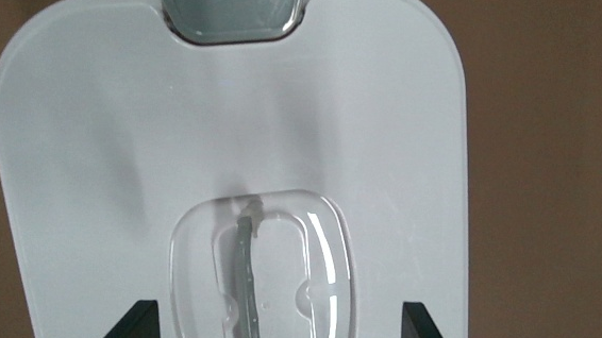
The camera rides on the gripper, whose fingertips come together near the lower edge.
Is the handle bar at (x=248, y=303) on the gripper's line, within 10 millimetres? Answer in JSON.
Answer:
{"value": false}
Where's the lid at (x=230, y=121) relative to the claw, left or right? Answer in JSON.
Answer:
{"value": "left"}
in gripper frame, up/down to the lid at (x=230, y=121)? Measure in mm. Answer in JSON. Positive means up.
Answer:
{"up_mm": 81}
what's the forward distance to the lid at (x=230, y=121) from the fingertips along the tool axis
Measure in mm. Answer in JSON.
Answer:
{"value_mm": 42}
